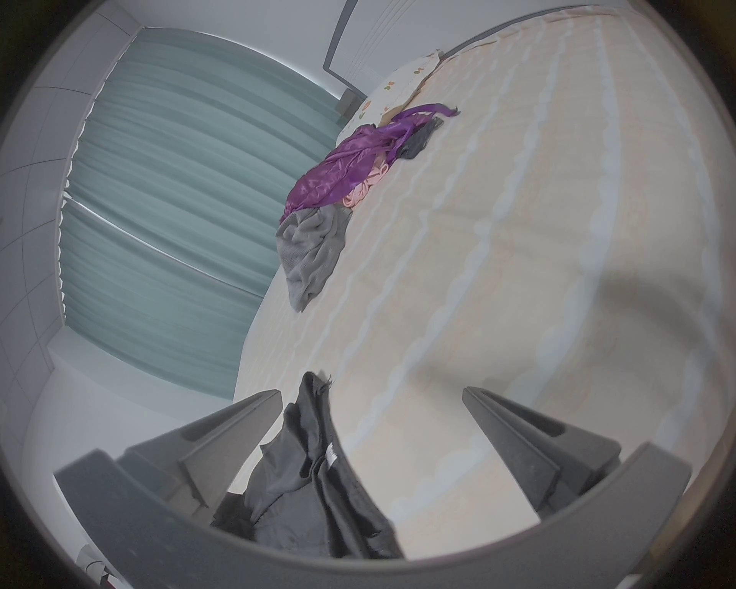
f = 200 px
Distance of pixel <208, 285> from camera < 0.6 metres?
No

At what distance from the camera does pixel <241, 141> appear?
1.03 metres

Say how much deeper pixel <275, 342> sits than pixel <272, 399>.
0.44 metres

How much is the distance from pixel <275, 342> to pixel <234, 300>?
1.38 metres

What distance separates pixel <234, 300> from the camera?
1.55 metres

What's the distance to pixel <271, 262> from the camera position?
1.53 metres

